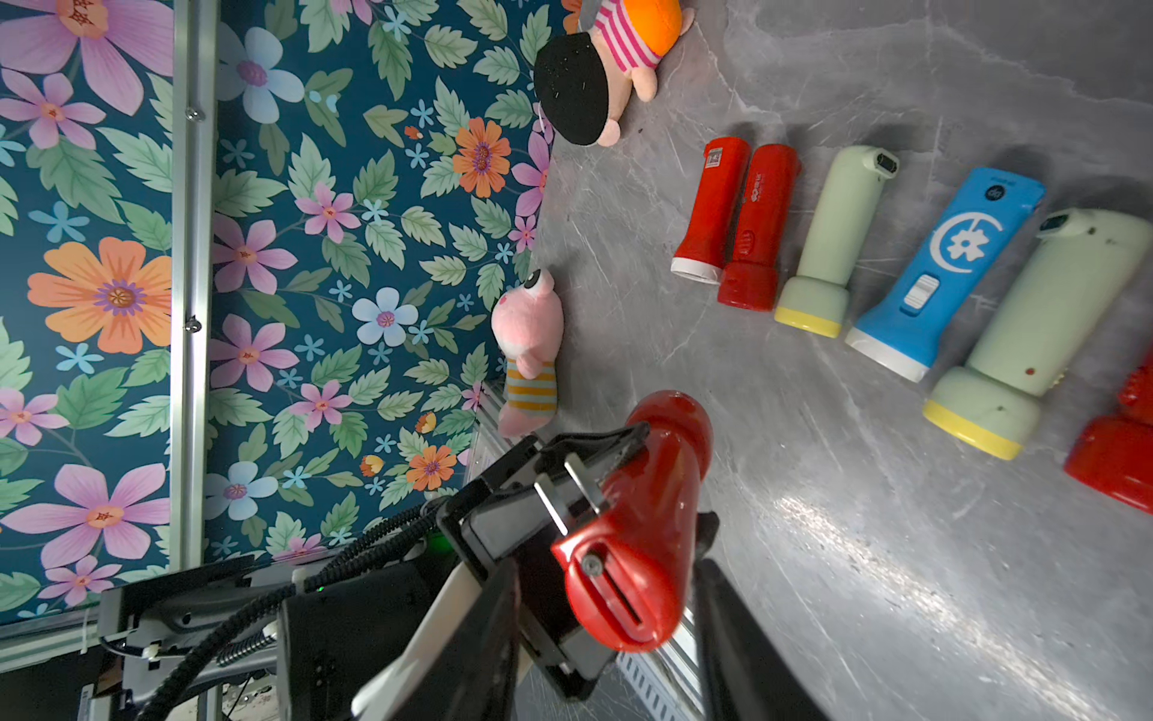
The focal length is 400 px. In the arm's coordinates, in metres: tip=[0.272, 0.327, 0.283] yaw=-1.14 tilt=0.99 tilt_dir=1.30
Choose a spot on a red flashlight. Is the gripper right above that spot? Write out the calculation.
Red flashlight: pixel (746, 291)
Spot straight below the gripper: (649, 561)
Error right in the picture ≈ -0.086 m, after correcting for the viewing angle (in raw pixels, the point is right of the landing spot)
Error up in the picture ≈ 0.118 m
Picture right, in the arm's axes = (cos(yaw), sin(yaw)) = (cos(-1.14), sin(-1.14)) = (0.418, -0.909)
Picture up, in the arm's axes = (-sin(yaw), cos(yaw)) = (0.909, 0.418)
Move = error right * picture right + error up * picture up = -0.086 * (0.418, -0.909) + 0.118 * (0.909, 0.418) = (0.071, 0.127) m
New position = tip + move = (0.272, 0.327) + (0.071, 0.127) = (0.343, 0.454) m
Length of the move = sqrt(0.071^2 + 0.127^2) = 0.145 m
Lined up (within 0.02 m)? 0.145 >= 0.02, so no
